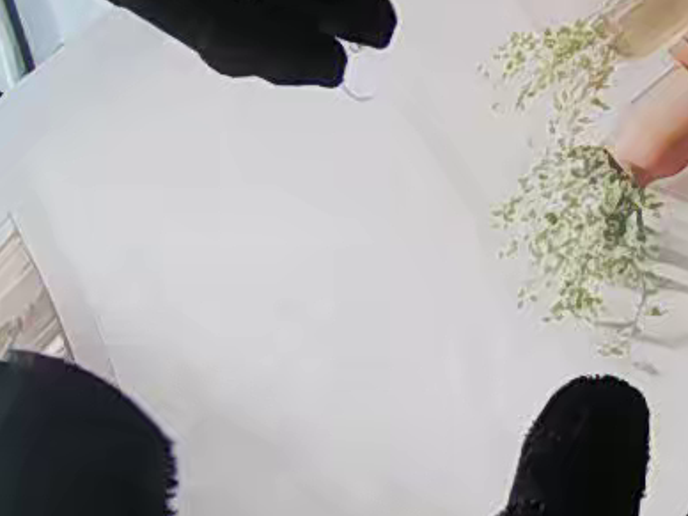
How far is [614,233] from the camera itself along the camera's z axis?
69.8 cm

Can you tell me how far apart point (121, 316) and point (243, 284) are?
145mm

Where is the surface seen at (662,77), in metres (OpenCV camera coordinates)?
(0.245, -0.143, 0.732)

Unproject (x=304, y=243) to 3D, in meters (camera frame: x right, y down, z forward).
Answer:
(-0.028, -0.012, 0.901)

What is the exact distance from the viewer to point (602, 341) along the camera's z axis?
666 millimetres

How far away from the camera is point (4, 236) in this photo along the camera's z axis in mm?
1180

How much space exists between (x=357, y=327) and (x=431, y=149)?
167 millimetres

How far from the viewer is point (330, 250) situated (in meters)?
0.88

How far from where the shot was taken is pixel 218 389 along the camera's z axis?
0.88 metres

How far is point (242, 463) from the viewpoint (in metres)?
0.83

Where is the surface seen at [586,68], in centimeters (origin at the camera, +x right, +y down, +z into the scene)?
(19.7, -15.6, 78.4)

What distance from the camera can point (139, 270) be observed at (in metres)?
1.02

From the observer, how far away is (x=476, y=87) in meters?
0.85

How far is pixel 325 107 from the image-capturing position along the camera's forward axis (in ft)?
3.16
